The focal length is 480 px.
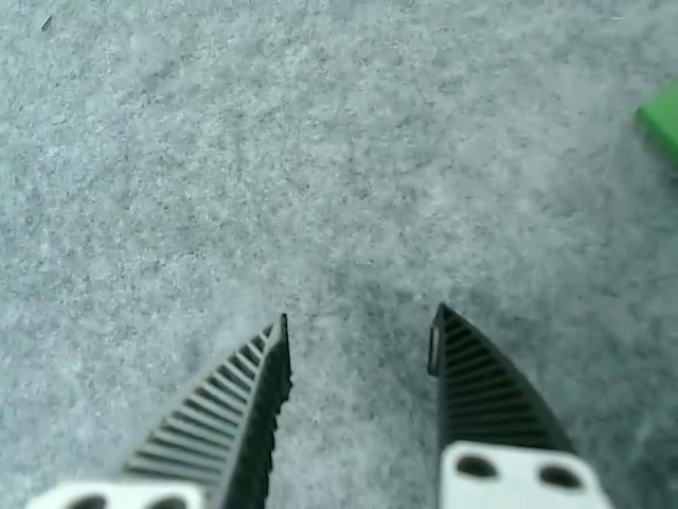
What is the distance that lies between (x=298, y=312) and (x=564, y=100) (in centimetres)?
10.1

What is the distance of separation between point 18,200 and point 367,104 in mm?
157

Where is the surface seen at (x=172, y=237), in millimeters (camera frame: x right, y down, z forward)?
(-56, -4, 174)

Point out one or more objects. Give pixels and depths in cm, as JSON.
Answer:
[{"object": "green square", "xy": [663, 117], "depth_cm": 12.7}]

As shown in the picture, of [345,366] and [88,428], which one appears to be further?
[88,428]

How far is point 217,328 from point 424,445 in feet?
0.240

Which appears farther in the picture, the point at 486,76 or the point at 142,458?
the point at 486,76

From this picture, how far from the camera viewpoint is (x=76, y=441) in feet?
0.550

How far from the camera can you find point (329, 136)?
153 millimetres

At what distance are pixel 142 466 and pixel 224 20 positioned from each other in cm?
16.2

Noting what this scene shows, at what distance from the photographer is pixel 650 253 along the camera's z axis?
0.129 meters

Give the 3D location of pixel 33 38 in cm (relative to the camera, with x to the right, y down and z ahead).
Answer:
(-13.6, -9.6, 22.2)

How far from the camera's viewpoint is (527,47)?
153 mm

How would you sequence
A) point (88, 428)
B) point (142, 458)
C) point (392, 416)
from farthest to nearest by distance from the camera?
point (88, 428) → point (392, 416) → point (142, 458)

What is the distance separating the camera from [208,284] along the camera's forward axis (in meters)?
0.163

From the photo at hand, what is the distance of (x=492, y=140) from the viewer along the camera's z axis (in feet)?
0.476

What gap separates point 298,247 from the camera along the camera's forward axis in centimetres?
14.6

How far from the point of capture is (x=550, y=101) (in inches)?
5.67
